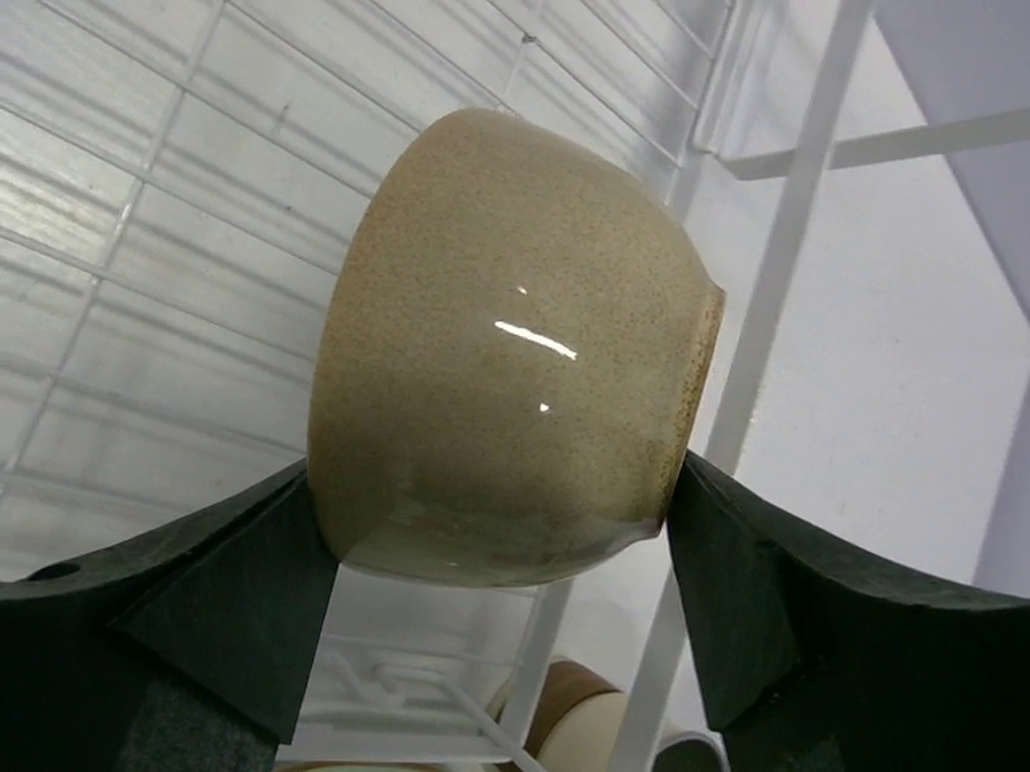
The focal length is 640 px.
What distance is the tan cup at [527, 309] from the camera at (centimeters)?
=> 10.4 cm
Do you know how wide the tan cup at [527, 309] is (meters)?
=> 0.069 m
